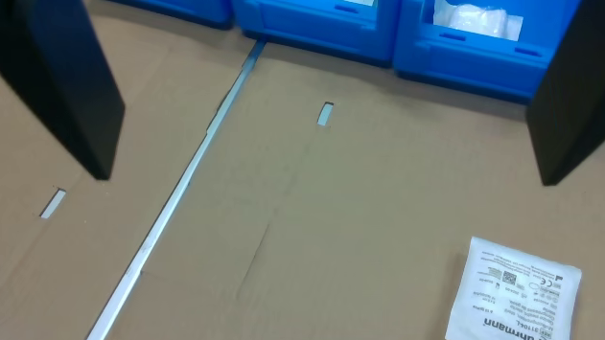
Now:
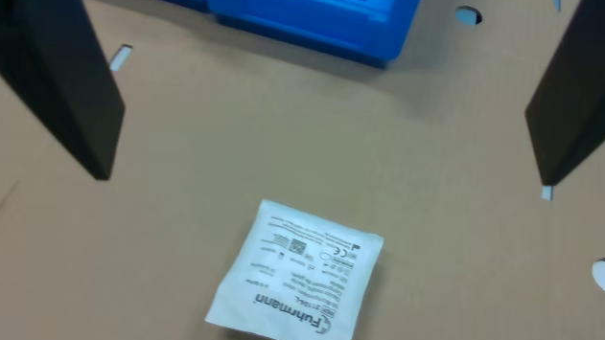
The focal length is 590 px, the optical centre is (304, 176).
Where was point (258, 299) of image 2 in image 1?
[486, 322]
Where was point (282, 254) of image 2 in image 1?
[498, 284]
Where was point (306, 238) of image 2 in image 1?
[515, 270]
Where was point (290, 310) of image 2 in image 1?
[514, 332]
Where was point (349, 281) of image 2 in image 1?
[558, 307]
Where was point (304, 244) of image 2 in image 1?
[514, 276]
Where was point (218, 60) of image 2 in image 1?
[404, 111]
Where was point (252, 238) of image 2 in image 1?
[469, 270]
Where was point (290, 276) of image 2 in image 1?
[509, 303]
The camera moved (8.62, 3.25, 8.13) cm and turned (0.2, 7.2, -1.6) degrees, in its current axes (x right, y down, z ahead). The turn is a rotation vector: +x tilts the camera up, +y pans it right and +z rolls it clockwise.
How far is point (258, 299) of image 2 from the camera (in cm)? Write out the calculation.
In image 1: (486, 322)
Lens distortion: small
Without the rotation = (486, 322) rotated by (-0.2, -7.2, 1.6) degrees = (404, 324)
Parallax in x = 404 - 258 = 146 px
Pixels from centre = 404 - 304 = 100 px
Depth = (focal length * move right - pixels from centre * move ahead) / parallax = (590 * 8.62 - 100 * 8.13) / 146 = (5085.8 - 813) / 146 = 4272.8 / 146 = 29.3 cm
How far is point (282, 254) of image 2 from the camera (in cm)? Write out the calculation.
In image 1: (498, 284)
Lens distortion: small
Without the rotation = (498, 284) rotated by (-0.2, -7.2, 1.6) degrees = (416, 287)
Parallax in x = 416 - 282 = 134 px
Pixels from centre = 416 - 304 = 112 px
Depth = (focal length * move right - pixels from centre * move ahead) / parallax = (590 * 8.62 - 112 * 8.13) / 134 = (5085.8 - 910.56) / 134 = 4175.24 / 134 = 31.2 cm
